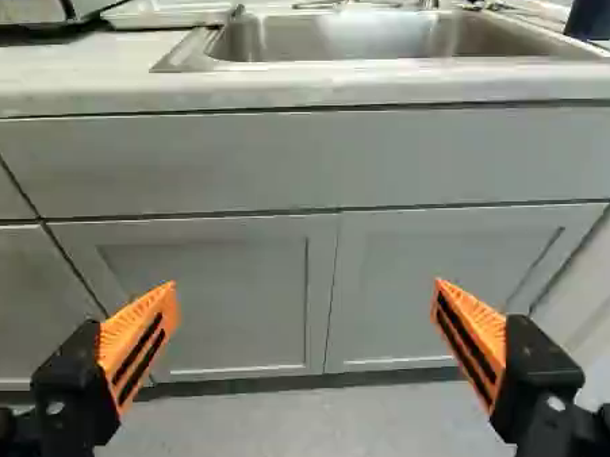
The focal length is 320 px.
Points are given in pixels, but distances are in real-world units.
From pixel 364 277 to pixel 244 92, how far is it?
0.38 m

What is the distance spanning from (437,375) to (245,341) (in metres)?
0.57

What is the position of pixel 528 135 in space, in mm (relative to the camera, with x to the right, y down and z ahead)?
(281, -117, 402)

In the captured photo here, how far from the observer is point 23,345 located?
678mm

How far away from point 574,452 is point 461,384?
3.079 feet

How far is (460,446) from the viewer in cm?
79.6

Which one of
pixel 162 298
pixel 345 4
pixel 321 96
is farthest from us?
pixel 345 4

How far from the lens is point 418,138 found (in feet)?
1.32

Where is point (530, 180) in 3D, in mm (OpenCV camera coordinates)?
(312, -67, 444)

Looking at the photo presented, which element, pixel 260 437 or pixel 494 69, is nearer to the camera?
pixel 494 69

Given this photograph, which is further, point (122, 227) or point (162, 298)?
point (122, 227)

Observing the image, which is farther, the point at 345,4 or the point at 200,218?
the point at 345,4

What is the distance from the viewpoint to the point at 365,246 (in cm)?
53.1

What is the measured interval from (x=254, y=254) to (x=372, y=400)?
59.2cm

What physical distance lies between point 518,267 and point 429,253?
0.542 ft

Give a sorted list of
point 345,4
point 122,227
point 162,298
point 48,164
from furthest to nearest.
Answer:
point 345,4 > point 122,227 > point 48,164 > point 162,298

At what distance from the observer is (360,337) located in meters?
0.73

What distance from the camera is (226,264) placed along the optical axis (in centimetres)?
54.4

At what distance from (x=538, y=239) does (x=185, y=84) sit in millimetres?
564

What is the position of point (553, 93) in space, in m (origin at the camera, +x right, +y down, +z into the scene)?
(0.291, -0.158, 0.370)

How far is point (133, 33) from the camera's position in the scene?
20.77 inches

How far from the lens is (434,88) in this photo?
0.37m

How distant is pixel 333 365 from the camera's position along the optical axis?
0.82 meters
